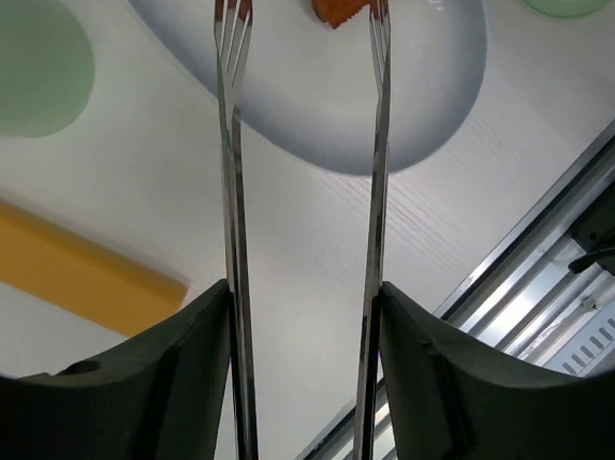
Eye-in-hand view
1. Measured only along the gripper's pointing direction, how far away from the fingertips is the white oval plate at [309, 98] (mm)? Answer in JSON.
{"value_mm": 199}
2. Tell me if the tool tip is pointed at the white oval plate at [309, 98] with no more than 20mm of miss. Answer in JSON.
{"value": false}
